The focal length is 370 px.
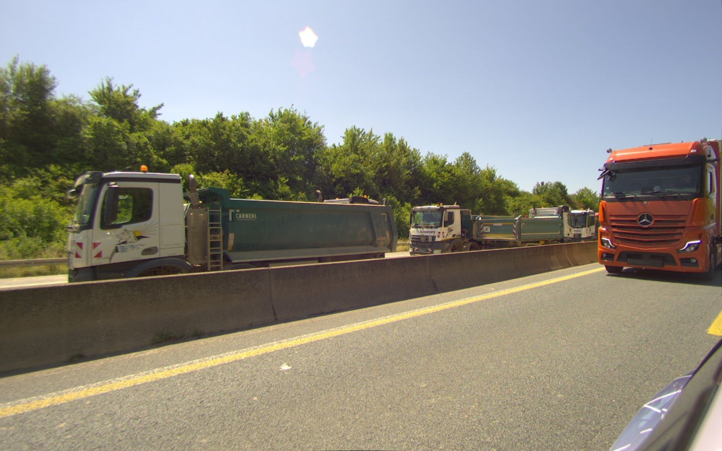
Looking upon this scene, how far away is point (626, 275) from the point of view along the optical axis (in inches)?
425

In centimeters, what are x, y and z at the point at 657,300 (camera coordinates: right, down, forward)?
(586, 149, 726)

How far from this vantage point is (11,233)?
19.8 meters

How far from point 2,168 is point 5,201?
5.67 meters

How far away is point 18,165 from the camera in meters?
25.7

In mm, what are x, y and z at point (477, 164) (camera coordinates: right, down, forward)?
(18566, -8388, 57124)

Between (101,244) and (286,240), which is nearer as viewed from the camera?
(101,244)

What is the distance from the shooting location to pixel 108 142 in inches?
1125

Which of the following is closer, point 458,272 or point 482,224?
point 458,272

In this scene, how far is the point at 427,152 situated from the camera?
192 ft

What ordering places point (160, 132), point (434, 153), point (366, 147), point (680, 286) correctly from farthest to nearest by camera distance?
point (434, 153) → point (366, 147) → point (160, 132) → point (680, 286)

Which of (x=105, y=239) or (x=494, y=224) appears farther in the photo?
(x=494, y=224)

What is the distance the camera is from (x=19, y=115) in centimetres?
2605

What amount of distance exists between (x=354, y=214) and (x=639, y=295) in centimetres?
714

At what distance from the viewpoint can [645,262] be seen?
10247 millimetres

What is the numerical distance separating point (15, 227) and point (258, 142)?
18.2m

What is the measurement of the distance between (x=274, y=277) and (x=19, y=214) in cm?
2246

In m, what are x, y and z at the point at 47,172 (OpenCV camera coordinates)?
(-21.31, -3.25, 25.78)

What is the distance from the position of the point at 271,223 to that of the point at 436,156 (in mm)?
47698

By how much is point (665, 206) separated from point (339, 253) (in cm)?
893

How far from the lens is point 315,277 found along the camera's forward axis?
647cm

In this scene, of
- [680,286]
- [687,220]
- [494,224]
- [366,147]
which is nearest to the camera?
[680,286]

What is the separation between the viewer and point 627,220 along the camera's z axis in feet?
35.1
